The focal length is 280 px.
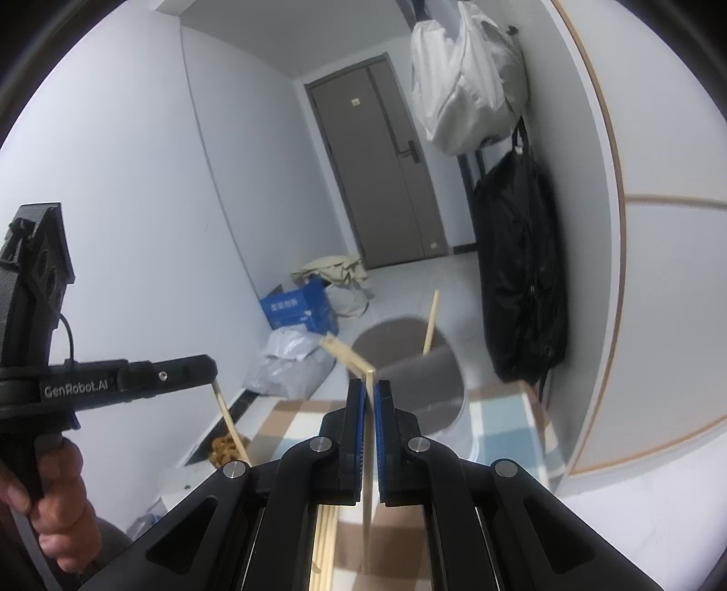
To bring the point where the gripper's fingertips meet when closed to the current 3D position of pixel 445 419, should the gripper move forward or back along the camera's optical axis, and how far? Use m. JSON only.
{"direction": "forward", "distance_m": 0.109}

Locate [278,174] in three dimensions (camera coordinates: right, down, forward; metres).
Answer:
(-0.650, -0.990, 1.725)

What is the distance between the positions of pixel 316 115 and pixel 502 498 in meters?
2.862

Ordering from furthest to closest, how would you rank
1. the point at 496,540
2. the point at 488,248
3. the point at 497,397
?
the point at 488,248 → the point at 497,397 → the point at 496,540

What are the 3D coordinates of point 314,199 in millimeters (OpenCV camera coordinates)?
(-467, -964, 2174)

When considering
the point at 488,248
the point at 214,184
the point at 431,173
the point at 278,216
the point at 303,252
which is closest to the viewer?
the point at 488,248

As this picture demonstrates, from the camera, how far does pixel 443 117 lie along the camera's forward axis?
33.2 centimetres

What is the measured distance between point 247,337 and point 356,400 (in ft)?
4.555

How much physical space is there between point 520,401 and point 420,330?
200 mm

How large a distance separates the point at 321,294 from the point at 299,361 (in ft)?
1.456

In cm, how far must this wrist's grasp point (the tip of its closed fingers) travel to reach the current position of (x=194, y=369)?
10.6

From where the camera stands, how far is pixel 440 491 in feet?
0.194

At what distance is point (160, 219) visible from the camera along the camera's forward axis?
0.889 m

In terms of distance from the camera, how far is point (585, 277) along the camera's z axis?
32.8cm

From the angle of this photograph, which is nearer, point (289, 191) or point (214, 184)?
point (214, 184)

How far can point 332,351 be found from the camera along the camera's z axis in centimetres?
27.4

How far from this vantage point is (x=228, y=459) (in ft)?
2.666

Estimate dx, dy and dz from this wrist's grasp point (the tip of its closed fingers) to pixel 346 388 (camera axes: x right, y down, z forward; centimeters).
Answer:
(-10.6, 28.1, 106.6)

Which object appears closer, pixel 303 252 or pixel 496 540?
pixel 496 540

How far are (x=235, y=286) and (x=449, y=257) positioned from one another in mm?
1829

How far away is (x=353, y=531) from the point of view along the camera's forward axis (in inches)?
9.71

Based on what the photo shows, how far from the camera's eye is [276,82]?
5.523ft

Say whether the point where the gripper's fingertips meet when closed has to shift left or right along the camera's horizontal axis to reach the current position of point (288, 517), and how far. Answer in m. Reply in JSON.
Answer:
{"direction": "left", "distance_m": 0.020}

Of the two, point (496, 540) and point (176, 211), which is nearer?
point (496, 540)

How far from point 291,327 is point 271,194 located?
908 millimetres

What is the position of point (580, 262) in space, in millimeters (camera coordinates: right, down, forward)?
(326, -81, 339)

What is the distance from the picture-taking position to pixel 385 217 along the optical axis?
250.1cm
